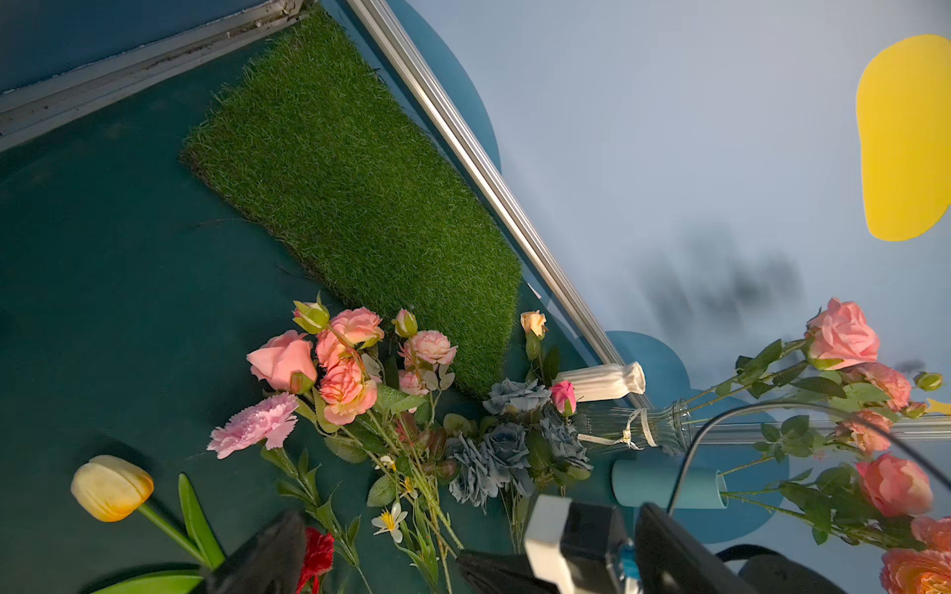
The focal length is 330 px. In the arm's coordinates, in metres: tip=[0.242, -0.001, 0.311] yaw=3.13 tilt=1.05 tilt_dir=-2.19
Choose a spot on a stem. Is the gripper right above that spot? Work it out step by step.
Stem: at (146, 510)
Going straight down, the gripper lands at: (232, 464)
Gap right in the picture ~ -0.051 m
Gap up in the picture ~ -0.028 m
Picture right, in the arm's axes = (cos(yaw), sin(yaw)) = (cos(3.13), sin(3.13)) = (-1.000, 0.012)
Picture up, in the arm's axes = (-sin(yaw), cos(yaw)) = (-0.012, -1.000)
Move = gap right * picture right + gap up * picture up = -0.051 * (-1.000, 0.012) + (-0.028) * (-0.012, -1.000) = (0.051, 0.027) m
New position = tip + move = (0.242, -0.001) + (0.051, 0.027) = (0.293, 0.026) m
Length of the move = sqrt(0.051**2 + 0.027**2) = 0.058 m
Lined up (within 0.02 m)? 0.058 >= 0.02, so no
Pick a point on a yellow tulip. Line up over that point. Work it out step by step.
Yellow tulip: at (110, 487)
Going straight down, the gripper lands at: (232, 464)
Gap right in the picture ~ -0.074 m
Gap up in the picture ~ -0.010 m
Picture right, in the arm's axes = (cos(yaw), sin(yaw)) = (cos(3.13), sin(3.13)) = (-1.000, 0.012)
Picture up, in the arm's axes = (-sin(yaw), cos(yaw)) = (-0.012, -1.000)
Move = gap right * picture right + gap up * picture up = -0.074 * (-1.000, 0.012) + (-0.010) * (-0.012, -1.000) = (0.074, 0.009) m
New position = tip + move = (0.242, -0.001) + (0.074, 0.009) = (0.316, 0.008) m
Length of the move = sqrt(0.074**2 + 0.009**2) = 0.075 m
Lined up before the move (within 0.02 m)? 0.075 >= 0.02, so no
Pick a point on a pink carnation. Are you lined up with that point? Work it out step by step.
Pink carnation: at (269, 419)
Going straight down, the gripper lands at: (232, 464)
Gap right in the picture ~ 0.008 m
Gap up in the picture ~ 0.033 m
Picture right, in the arm's axes = (cos(yaw), sin(yaw)) = (cos(3.13), sin(3.13)) = (-1.000, 0.012)
Picture up, in the arm's axes = (-sin(yaw), cos(yaw)) = (-0.012, -1.000)
Move = gap right * picture right + gap up * picture up = 0.008 * (-1.000, 0.012) + 0.033 * (-0.012, -1.000) = (-0.008, -0.033) m
New position = tip + move = (0.242, -0.001) + (-0.008, -0.033) = (0.234, -0.034) m
Length of the move = sqrt((-0.008)**2 + (-0.033)**2) = 0.034 m
Lined up (within 0.02 m)? 0.034 >= 0.02, so no
